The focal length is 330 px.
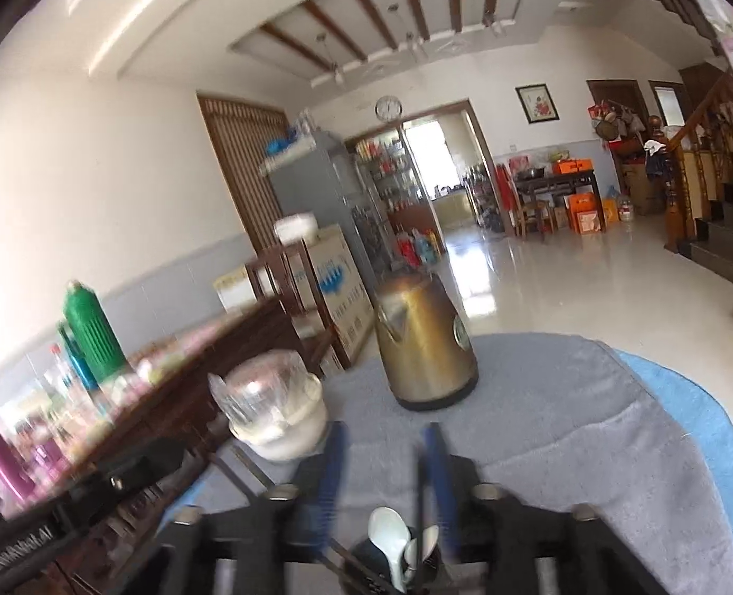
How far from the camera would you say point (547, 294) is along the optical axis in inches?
79.68

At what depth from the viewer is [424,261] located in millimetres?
3962

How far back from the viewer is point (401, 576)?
0.538 feet

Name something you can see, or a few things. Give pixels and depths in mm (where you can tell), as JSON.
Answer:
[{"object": "thin chopstick", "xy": [419, 491]}, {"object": "cup", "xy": [395, 590], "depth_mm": 156}]

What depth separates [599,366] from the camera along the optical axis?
39.6cm

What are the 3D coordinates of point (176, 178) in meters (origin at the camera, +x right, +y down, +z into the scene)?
(-1.260, -0.841, 1.804)

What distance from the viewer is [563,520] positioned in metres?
0.055

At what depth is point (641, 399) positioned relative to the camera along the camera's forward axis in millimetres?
289

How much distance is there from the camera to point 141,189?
152.2 centimetres

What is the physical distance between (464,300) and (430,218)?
2.067 m

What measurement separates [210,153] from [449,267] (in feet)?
8.533

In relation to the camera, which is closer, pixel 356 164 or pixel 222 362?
pixel 222 362

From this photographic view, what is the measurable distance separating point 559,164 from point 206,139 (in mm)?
3476

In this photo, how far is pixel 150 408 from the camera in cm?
49.3

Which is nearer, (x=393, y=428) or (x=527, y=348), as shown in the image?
(x=393, y=428)

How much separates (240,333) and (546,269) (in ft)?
8.279

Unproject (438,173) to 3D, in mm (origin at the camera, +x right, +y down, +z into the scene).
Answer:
(967, -1745, 4200)

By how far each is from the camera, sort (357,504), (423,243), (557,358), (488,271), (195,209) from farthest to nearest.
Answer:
(423,243)
(488,271)
(195,209)
(557,358)
(357,504)
